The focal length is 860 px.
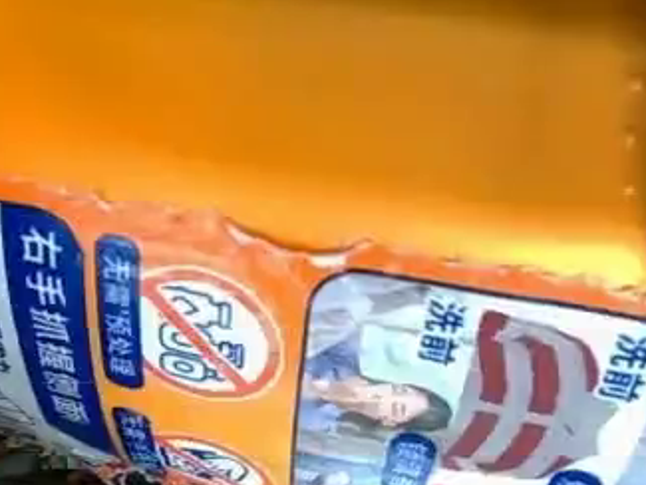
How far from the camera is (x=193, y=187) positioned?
8.0cm

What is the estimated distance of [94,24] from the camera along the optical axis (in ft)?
0.27

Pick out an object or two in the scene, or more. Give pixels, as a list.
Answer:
- bottle [261, 64]

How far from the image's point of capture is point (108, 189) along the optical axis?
8.1 centimetres

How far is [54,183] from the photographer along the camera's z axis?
81mm
